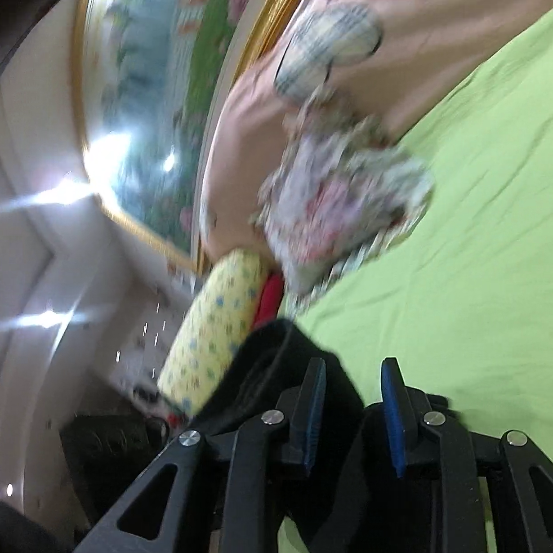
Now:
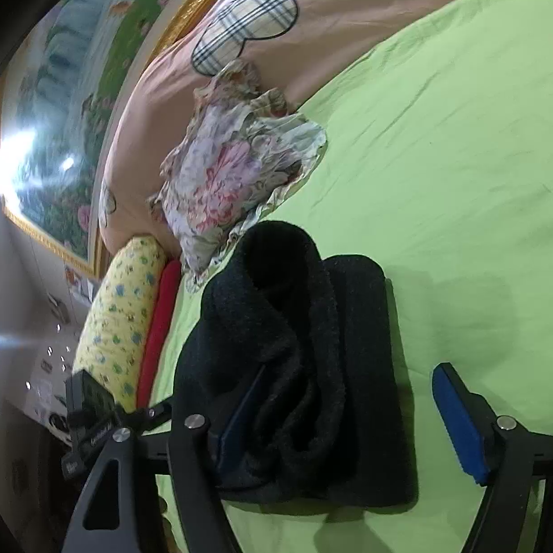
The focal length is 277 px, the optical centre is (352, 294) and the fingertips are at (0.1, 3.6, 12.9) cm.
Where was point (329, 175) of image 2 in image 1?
[435, 236]
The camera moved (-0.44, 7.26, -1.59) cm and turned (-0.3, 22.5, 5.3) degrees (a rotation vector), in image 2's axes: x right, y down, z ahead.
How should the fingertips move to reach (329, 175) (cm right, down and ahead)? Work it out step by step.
Same point in image 1: (435, 236)
Lens distortion: too large to triangulate
Estimated depth ≈ 29.5 cm
Right of the camera ≈ -2.6 cm
Down from the camera ≈ -13.6 cm
From the fingertips = (right, down, depth) - fingertips = (-2.6, -13.6, 29.5) - (0.1, 3.6, 12.9) = (-2.7, -17.2, 16.6) cm
Between the fingers? no
